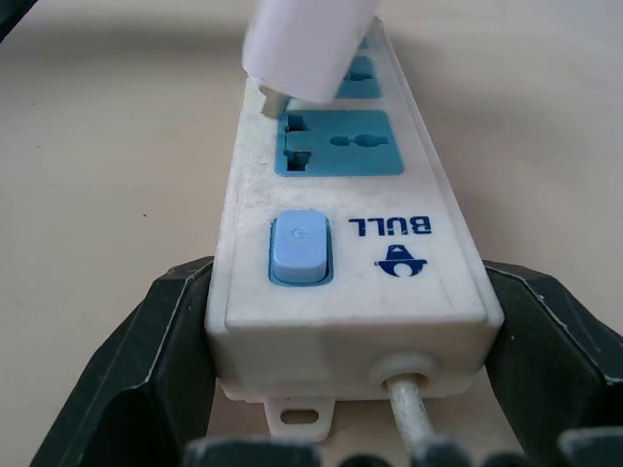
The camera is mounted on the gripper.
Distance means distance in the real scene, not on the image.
Q: Tell me how far it is between pixel column 404, row 175 and pixel column 287, row 4. Use a full sentence.
A: distance from pixel column 404, row 175 to pixel column 287, row 4 is roughly 0.045 m
Q: Can you tell how far pixel column 63, row 311 is from the camera? Use a full sentence.
A: From the lens, pixel column 63, row 311 is about 0.117 m away.
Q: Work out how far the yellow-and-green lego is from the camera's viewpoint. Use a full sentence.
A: I can't find the yellow-and-green lego in this picture.
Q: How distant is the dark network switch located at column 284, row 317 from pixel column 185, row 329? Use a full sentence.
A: I can't spot any dark network switch.
Q: What's the range from the camera to the blue switch? Use a full sentence.
A: The blue switch appears at a camera distance of 0.079 m.
